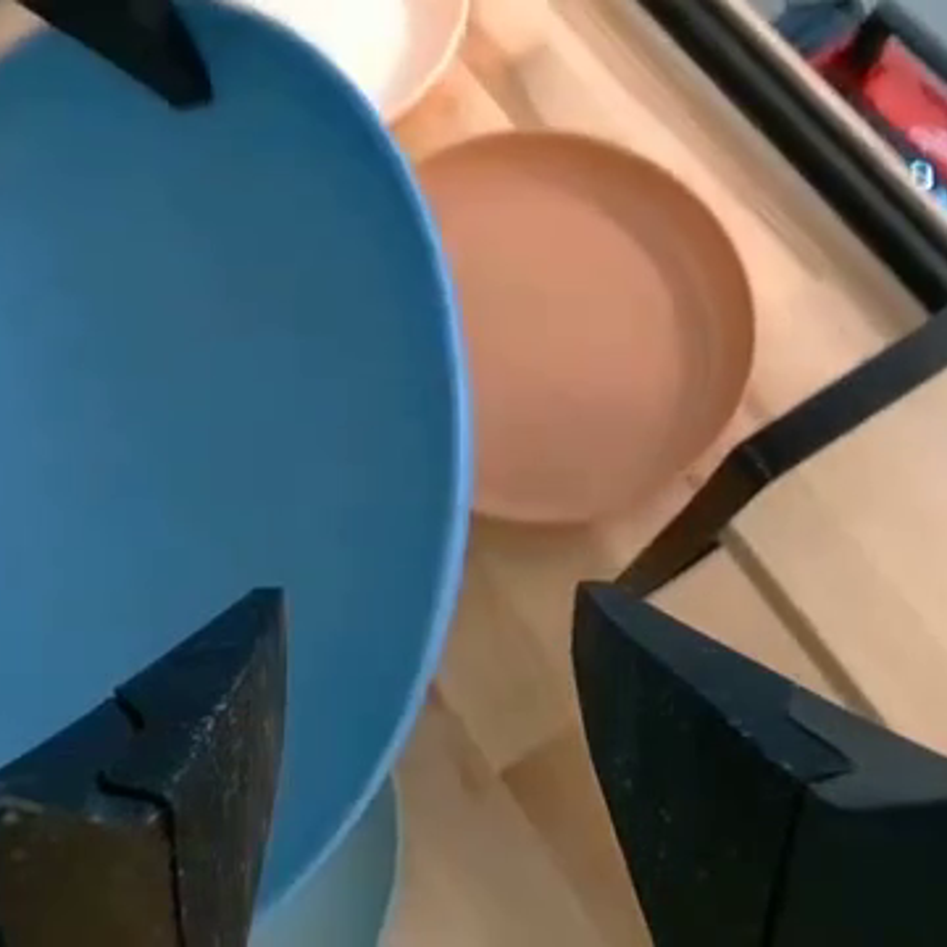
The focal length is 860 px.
Given the gripper's current pointing direction, how far ahead of the fingertips is the terracotta plate near column 603, row 288 (centimeters)? Answer in a sentence.

For the fingertips to be even with the terracotta plate near column 603, row 288, the arm must advance 30 centimetres.

Which side would I find the terracotta plate near column 603, row 288 on relative to my fingers, left or right? Answer in a sentence.

The side of the gripper that the terracotta plate near column 603, row 288 is on is the right.

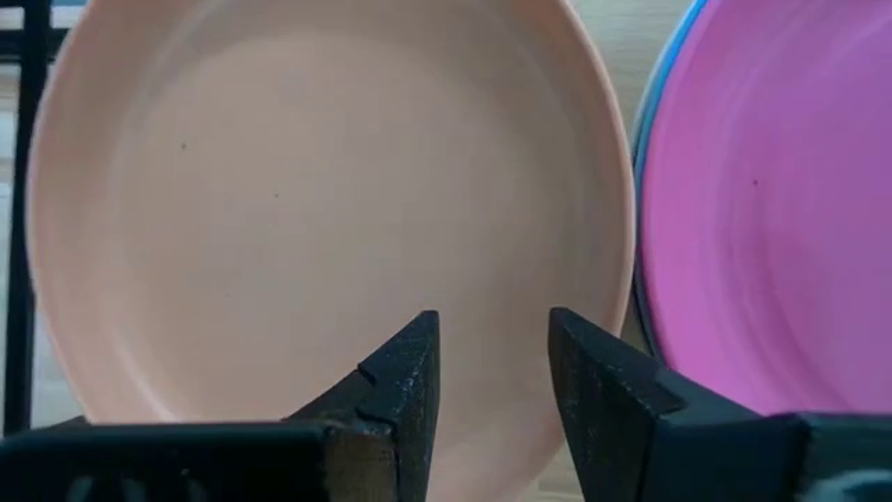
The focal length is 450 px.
Given the gripper's current pointing direction, how far ahead of the fingertips is the pale pink plate near column 326, row 166 (centimeters)? Answer in a sentence.

For the fingertips to be even with the pale pink plate near column 326, row 166, the arm must advance 6 centimetres.

Which side would I find the pale pink plate near column 326, row 166 on relative to my fingers, left or right? Answer in a sentence.

The side of the gripper that the pale pink plate near column 326, row 166 is on is the left.

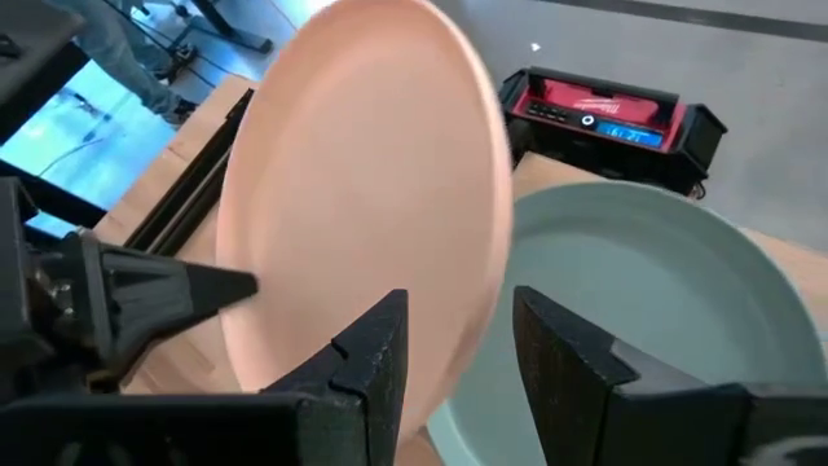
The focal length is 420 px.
Given the gripper's current pointing direction, how far ahead of the fingertips is the pale pink plate near column 366, row 207 (centimeters)? Answer in a sentence.

For the fingertips to be even with the pale pink plate near column 366, row 207, the arm must advance 8 centimetres.

Which side would I find the pale pink plate near column 366, row 207 on relative to my fingers, left or right? Answer in a sentence.

The side of the gripper that the pale pink plate near column 366, row 207 is on is the left.

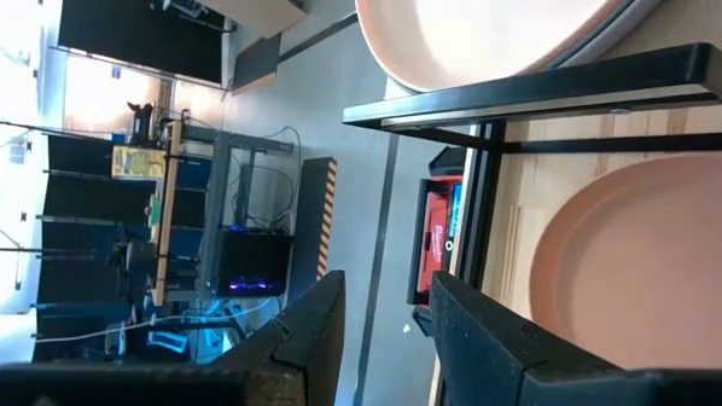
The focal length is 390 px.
Given the gripper's current pointing direction, how far ahead of the fingertips is the terracotta plate near column 635, row 279 (centimeters)? Answer in a sentence.

For the fingertips to be even with the terracotta plate near column 635, row 279, the arm must advance 15 centimetres.

Which side would I find the terracotta plate near column 635, row 279 on relative to my fingers, left or right? Answer in a sentence.

The side of the gripper that the terracotta plate near column 635, row 279 is on is the right.

